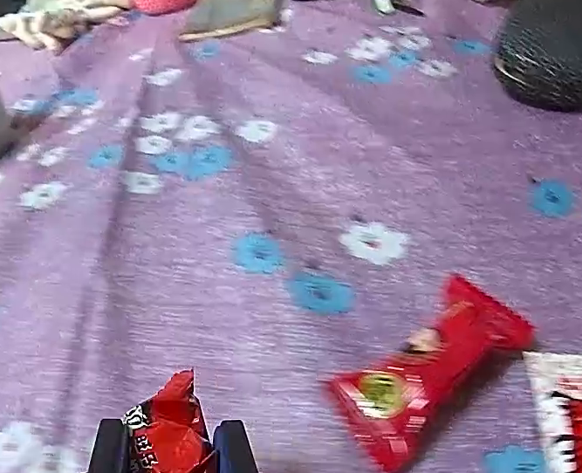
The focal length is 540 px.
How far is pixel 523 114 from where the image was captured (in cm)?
26.7

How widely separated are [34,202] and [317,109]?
17.1cm

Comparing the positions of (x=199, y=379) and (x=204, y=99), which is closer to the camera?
(x=199, y=379)

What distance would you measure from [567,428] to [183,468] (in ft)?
0.37

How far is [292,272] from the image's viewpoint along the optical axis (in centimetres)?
21.2

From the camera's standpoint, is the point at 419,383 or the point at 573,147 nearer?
the point at 419,383

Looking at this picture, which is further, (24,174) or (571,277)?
(24,174)

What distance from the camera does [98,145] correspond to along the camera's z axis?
31.4cm

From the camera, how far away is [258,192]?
25.2 centimetres

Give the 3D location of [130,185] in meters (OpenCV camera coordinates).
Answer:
(-0.084, -0.028, 0.273)

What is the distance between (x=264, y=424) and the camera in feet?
0.55

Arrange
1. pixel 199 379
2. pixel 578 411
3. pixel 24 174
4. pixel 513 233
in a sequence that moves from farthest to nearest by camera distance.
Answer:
pixel 24 174 > pixel 513 233 > pixel 199 379 > pixel 578 411

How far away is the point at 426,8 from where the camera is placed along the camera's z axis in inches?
15.30

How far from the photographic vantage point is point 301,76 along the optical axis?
33.3cm

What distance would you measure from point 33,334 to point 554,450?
0.20m

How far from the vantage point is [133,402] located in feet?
0.59

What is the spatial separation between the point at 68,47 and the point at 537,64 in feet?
1.42

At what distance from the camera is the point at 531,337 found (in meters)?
0.17

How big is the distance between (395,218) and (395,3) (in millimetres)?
256

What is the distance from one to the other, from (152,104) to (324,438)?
0.834 ft

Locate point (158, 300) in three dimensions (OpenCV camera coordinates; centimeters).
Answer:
(-5.4, 2.6, 21.3)

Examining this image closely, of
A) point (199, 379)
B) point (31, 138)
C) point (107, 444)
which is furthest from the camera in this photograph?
point (31, 138)

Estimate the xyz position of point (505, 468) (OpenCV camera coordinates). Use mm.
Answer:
(69, 67, 144)
